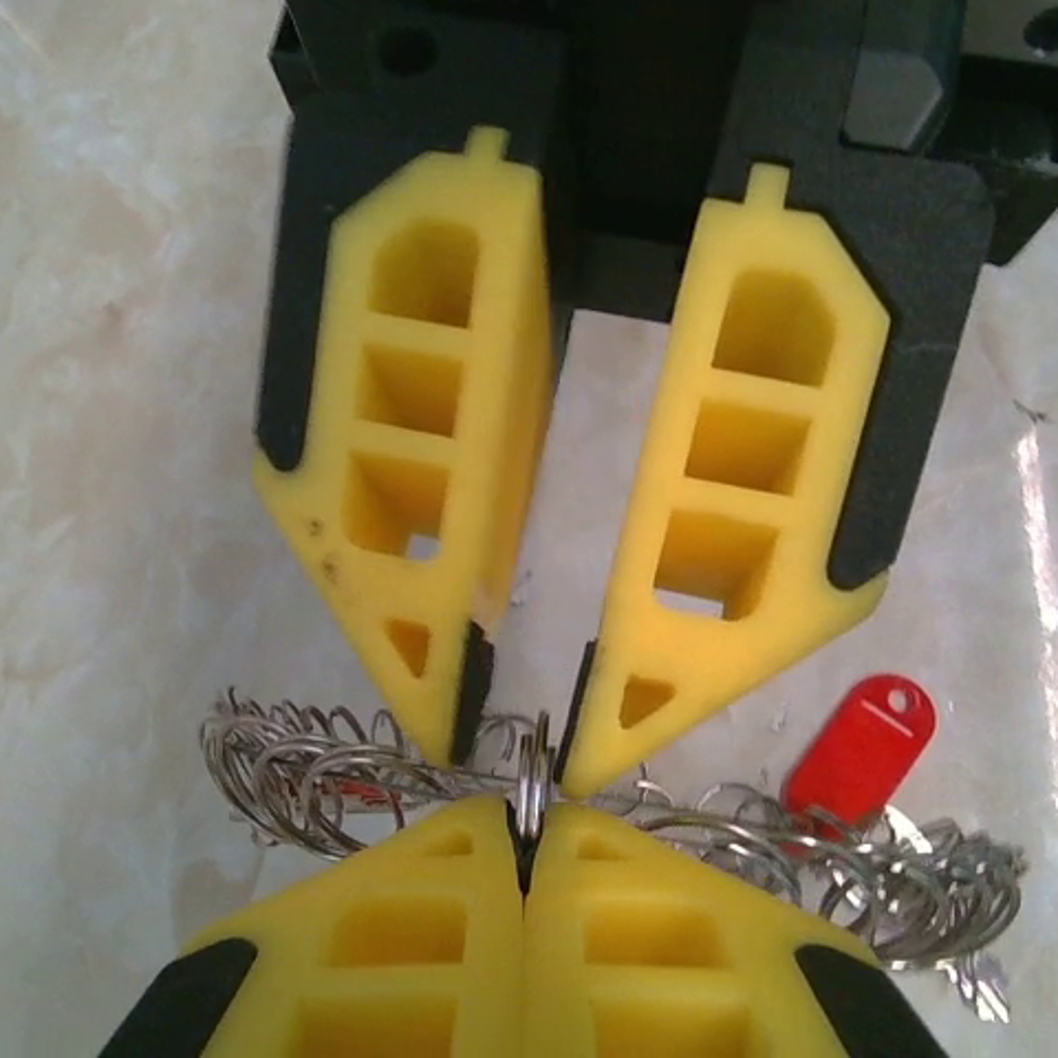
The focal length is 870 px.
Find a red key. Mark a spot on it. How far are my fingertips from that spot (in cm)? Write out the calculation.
Where the fingertips would meet: at (526, 852), depth ≈ 9.4 cm
Red key: at (858, 759), depth ≈ 22.1 cm
Ahead = object depth − fingertip depth = 22.1 − 9.4 = 12.7 cm
Right of the fingertips ≈ 8.6 cm
Down from the fingertips ≈ 2.3 cm
Distance = √(ahead² + right² + down²) = √(12.7² + 8.6² + 2.3²) = 15.5 cm
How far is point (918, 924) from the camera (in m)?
0.202
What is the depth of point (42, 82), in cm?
37.4
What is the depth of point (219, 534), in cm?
28.5
